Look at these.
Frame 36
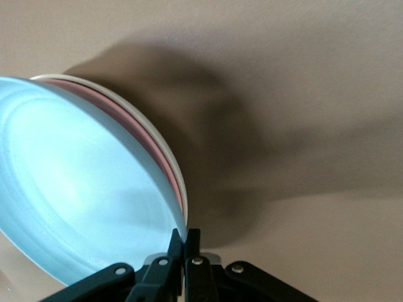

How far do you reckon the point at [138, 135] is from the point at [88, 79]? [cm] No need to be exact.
10cm
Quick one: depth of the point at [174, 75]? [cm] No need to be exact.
17cm
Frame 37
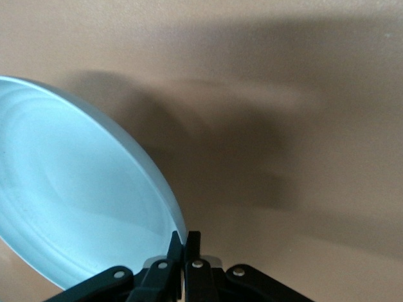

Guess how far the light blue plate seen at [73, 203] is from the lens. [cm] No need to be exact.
19cm
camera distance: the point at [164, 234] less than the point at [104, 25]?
yes
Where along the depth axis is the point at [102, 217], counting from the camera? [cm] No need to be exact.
19cm
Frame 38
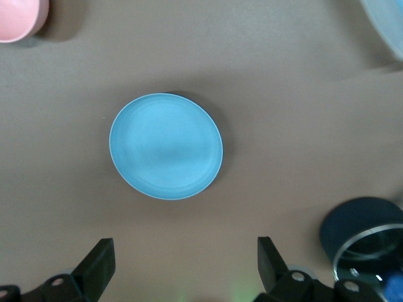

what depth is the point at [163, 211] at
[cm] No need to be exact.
50cm
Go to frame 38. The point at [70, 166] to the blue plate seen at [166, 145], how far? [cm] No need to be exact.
20cm
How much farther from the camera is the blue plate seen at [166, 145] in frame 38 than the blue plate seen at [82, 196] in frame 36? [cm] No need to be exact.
26cm
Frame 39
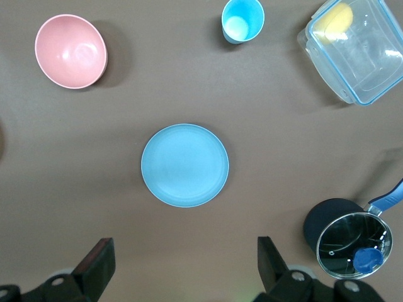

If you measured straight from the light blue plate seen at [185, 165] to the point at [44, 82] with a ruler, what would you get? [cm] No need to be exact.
36cm
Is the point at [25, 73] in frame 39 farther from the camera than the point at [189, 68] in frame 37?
yes
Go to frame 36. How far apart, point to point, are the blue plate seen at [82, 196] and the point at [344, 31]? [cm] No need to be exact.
20cm
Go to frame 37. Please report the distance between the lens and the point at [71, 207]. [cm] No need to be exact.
20cm
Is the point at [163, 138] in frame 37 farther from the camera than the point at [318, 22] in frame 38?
no
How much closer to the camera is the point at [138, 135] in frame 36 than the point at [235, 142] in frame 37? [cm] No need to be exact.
5cm
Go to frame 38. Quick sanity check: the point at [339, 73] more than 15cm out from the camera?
yes
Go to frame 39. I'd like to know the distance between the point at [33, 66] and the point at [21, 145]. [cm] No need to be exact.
18cm
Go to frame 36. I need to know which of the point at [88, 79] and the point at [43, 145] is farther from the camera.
the point at [88, 79]
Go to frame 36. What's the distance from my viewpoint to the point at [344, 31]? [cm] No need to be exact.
13cm
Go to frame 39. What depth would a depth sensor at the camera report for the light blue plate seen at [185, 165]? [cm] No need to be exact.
58cm
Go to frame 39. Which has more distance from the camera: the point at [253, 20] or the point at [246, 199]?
the point at [246, 199]
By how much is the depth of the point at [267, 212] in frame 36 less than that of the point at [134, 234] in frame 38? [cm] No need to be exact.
33cm
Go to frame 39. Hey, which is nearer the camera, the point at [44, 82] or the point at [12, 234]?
the point at [44, 82]
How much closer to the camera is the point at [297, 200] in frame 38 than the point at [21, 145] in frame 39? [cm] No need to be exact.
10cm
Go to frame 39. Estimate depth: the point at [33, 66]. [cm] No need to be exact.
52cm
